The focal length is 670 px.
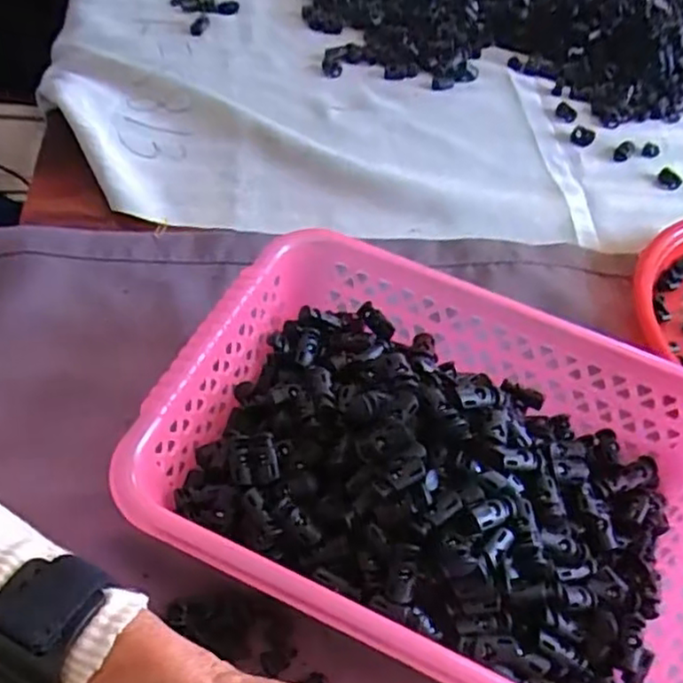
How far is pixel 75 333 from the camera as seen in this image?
1.462 ft

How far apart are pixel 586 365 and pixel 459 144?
1.003 feet

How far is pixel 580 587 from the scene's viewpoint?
337mm

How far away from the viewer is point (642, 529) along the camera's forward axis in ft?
1.24

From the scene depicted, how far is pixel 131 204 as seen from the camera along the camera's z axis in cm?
51.4

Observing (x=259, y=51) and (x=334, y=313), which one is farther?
(x=259, y=51)

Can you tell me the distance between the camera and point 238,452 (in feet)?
1.14

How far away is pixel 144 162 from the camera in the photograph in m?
0.56

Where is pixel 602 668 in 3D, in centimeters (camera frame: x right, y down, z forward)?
(13.0, 16.4, 32.6)

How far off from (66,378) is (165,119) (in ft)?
0.88

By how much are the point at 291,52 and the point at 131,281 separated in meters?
0.34

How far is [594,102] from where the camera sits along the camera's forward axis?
0.69 m

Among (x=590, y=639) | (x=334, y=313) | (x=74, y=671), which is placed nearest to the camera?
(x=74, y=671)

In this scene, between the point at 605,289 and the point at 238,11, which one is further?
the point at 238,11

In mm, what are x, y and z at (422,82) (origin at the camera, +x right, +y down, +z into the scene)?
(77, -248, 685)

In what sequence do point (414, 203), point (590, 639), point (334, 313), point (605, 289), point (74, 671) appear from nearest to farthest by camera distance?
point (74, 671) → point (590, 639) → point (334, 313) → point (605, 289) → point (414, 203)

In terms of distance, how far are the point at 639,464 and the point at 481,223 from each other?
23.1cm

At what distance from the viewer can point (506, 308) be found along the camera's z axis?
15.82 inches

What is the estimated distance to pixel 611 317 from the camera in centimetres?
49.2

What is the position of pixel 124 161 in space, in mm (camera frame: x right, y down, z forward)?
(-176, -143, 548)

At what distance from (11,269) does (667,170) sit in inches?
21.78

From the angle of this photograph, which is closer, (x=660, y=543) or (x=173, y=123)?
(x=660, y=543)

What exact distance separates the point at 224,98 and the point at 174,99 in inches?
1.72
